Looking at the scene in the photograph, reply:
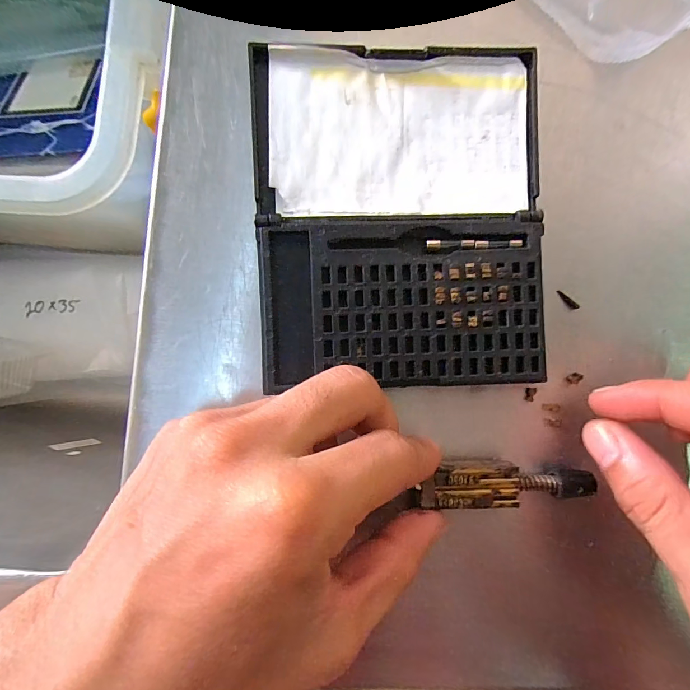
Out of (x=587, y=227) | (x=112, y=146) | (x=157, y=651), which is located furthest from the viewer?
(x=112, y=146)

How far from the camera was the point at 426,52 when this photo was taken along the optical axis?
0.504 feet

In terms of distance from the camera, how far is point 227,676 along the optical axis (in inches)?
3.49

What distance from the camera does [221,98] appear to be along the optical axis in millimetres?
158

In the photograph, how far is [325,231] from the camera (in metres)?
0.149

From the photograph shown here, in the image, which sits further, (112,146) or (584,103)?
(112,146)

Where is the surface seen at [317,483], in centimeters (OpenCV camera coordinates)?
(-0.6, 3.1, 8.6)

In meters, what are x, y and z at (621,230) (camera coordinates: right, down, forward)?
(0.121, -0.050, 0.168)

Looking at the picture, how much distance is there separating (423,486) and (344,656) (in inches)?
2.34

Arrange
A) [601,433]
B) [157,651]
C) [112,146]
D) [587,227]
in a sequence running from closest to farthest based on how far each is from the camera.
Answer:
1. [157,651]
2. [601,433]
3. [587,227]
4. [112,146]

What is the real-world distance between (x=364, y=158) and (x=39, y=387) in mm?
414

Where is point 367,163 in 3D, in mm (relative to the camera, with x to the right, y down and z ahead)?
(9, -74, 157)

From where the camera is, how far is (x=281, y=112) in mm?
152

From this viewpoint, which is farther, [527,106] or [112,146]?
[112,146]

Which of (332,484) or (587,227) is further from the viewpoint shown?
(587,227)

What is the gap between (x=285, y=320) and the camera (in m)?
0.148

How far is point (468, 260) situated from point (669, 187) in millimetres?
101

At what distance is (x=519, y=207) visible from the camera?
6.32 inches

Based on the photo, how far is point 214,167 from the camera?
15.8cm

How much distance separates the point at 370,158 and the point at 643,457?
0.150m

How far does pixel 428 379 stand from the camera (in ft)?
0.500

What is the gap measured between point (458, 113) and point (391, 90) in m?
0.029

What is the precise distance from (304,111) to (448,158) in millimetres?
62
